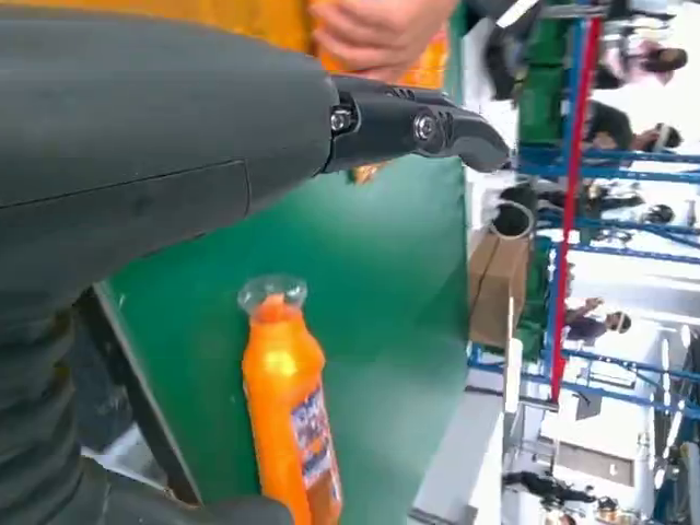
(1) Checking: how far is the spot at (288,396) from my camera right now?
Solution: ~44.0 centimeters
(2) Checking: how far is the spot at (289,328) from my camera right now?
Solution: ~44.2 centimeters
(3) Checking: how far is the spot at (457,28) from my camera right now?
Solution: ~83.6 centimeters
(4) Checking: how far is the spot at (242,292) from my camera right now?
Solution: ~44.5 centimeters
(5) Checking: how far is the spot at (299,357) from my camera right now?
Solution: ~44.2 centimeters
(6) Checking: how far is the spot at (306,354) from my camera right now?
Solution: ~44.7 centimeters
